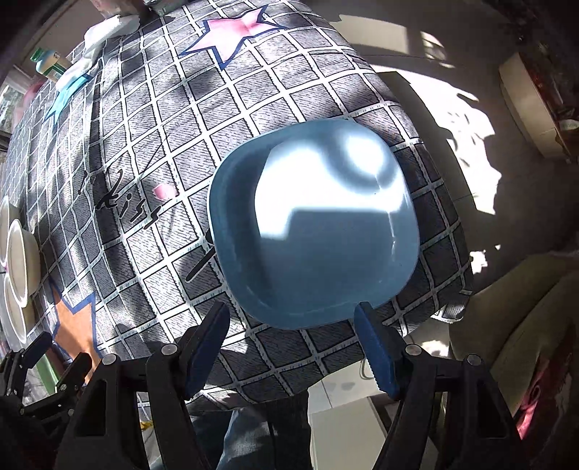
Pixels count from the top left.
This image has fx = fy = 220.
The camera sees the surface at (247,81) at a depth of eleven centimetres.
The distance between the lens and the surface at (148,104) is eleven centimetres.
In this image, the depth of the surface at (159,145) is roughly eleven centimetres.
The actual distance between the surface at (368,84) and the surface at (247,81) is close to eight centimetres.
